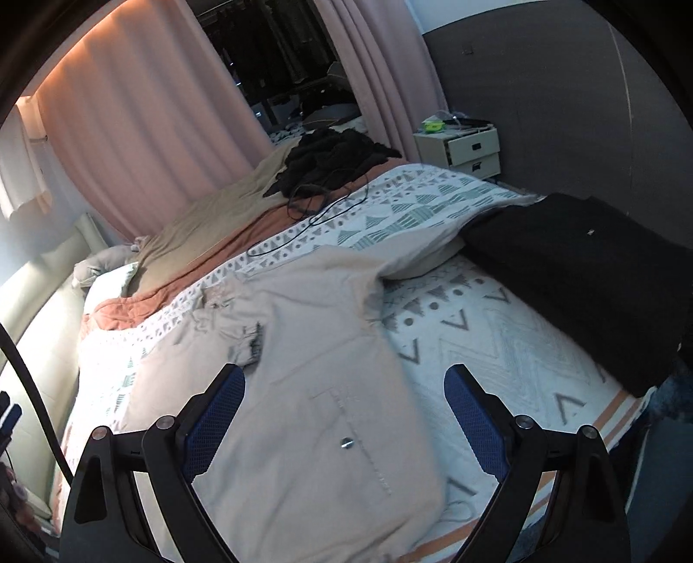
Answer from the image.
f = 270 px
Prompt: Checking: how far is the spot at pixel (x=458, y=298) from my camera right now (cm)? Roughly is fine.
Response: Roughly 35 centimetres.

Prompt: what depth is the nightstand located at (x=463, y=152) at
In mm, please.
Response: Roughly 1288 millimetres.

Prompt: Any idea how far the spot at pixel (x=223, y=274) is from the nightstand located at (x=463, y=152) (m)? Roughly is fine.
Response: Roughly 1.37 metres.

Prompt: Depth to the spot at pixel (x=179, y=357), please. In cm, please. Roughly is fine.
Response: Roughly 52 centimetres.

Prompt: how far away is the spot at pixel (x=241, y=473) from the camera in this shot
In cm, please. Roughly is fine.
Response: Roughly 26 centimetres.

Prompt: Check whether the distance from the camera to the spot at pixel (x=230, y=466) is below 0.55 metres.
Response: Yes.

